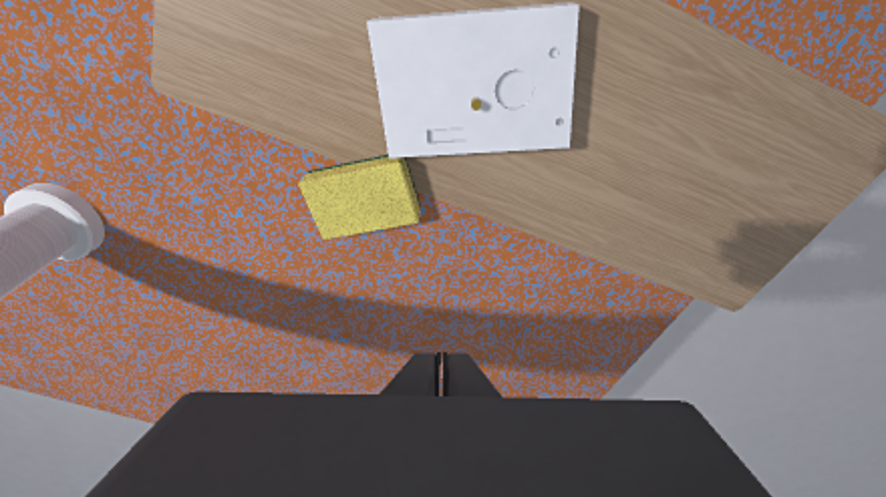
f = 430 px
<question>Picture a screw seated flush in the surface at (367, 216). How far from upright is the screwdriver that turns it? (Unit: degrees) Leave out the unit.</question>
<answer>0</answer>
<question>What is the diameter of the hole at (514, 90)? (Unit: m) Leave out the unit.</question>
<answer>0.033</answer>
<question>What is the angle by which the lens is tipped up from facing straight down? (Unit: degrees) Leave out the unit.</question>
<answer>34</answer>
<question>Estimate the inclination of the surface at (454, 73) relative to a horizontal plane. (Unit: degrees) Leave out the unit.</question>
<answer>0</answer>
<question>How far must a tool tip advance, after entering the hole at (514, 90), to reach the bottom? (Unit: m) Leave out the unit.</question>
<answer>0.006</answer>
